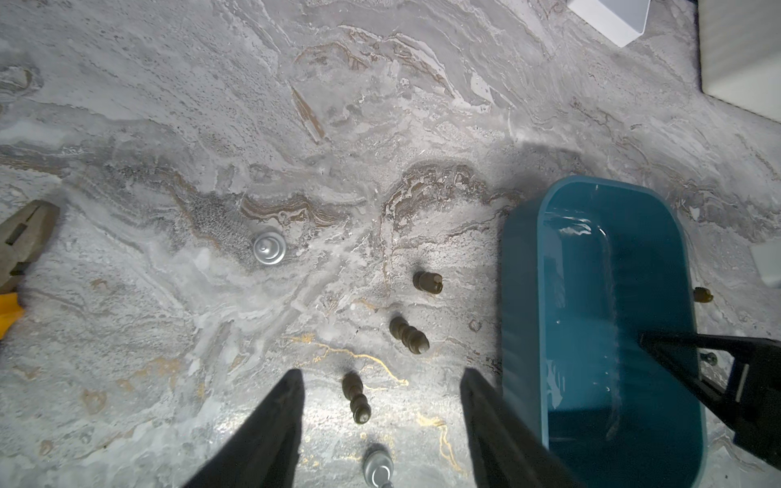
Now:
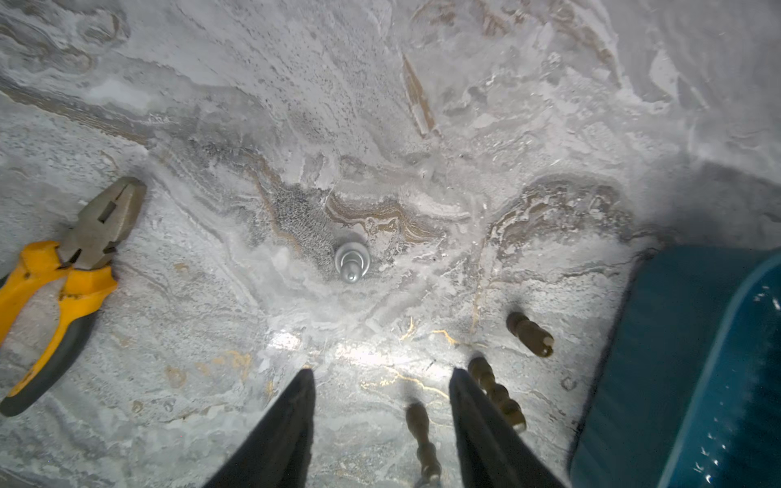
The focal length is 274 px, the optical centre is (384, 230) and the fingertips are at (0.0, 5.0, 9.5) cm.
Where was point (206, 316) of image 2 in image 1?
[127, 328]
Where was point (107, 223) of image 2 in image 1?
[16, 244]
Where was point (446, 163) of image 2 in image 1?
[339, 161]
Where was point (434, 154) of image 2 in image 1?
[328, 155]
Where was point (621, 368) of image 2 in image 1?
[507, 303]
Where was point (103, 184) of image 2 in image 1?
[10, 214]
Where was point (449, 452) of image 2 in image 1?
[388, 414]
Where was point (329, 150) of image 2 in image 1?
[239, 161]
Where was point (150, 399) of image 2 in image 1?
[62, 434]
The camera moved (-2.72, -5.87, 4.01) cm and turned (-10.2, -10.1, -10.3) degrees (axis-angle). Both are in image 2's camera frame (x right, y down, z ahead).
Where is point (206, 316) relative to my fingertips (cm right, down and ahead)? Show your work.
In image 1: (127, 328)
Lens distortion: small
Without the rotation = (127, 328) rotated by (10.2, 10.1, 10.3) degrees = (204, 231)
Parallax in y = 231 - 316 = -85 px
Pixels from centre = 231 - 230 = 1 px
Depth = (focal length * move down - pixels from centre * move ahead) / parallax = (274 * (-5.87) - 1 * 4.01) / (-85) = (-1608.38 - 4.01) / (-85) = -1612.39 / (-85) = 19.0 cm
Right of the camera ~ -12.5 cm
Down from the camera ~ 5.6 cm
From the fingertips = (right, down, depth) - fingertips = (-12.5, 5.6, 19.0) - (0.0, 5.0, 9.5) = (-12.5, 0.6, 9.5) cm
Between the fingers? no
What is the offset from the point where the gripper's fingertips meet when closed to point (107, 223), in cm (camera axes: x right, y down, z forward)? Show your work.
In image 1: (16, 244)
Lens distortion: small
Without the rotation = (16, 244) rotated by (10.2, 10.1, 10.3) degrees = (126, 145)
Parallax in y = 145 - 223 = -78 px
Pixels from centre = 145 - 230 = -85 px
Depth = (focal length * move down - pixels from centre * move ahead) / parallax = (274 * (-5.87) - (-85) * 4.01) / (-78) = (-1608.38 - (-340.85)) / (-78) = -1267.53 / (-78) = 16.3 cm
Right of the camera = (x - centre x) * depth / focal length = (107 - 384) * 16.3 / 274 = -16.5 cm
Down from the camera = (y - centre y) * depth / focal length = (223 - 230) * 16.3 / 274 = -0.4 cm
From the fingertips = (right, down, depth) - fingertips = (-16.5, -0.4, 16.3) - (0.0, 5.0, 9.5) = (-16.5, -5.4, 6.8) cm
Between the fingers? no
